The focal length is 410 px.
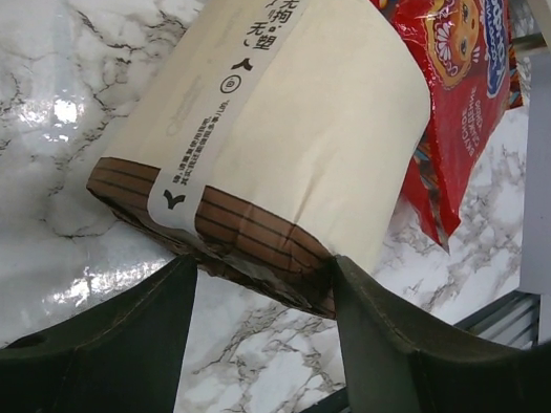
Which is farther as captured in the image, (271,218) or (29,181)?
(29,181)

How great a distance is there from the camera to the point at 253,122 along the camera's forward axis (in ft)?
0.45

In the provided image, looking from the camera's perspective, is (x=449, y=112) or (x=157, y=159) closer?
(x=157, y=159)

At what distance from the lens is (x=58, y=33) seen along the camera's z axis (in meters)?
0.18

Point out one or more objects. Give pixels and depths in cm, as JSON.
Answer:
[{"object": "marble table", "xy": [62, 110], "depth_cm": 17.9}]

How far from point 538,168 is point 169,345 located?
25.13 inches

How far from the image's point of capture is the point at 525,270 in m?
0.62

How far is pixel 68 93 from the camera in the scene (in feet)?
0.59

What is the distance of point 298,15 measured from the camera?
149 mm

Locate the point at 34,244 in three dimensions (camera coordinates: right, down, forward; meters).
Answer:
(-0.103, 0.016, 0.175)

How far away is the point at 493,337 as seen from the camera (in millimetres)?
537

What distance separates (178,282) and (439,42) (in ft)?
0.75

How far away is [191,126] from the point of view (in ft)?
0.46

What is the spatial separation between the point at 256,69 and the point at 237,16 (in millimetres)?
32

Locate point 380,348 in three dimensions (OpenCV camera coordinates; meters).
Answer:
(0.021, 0.028, 0.081)

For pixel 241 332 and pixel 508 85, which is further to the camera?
pixel 508 85

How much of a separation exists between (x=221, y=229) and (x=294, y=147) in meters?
0.04

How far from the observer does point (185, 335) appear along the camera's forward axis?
13.6 centimetres
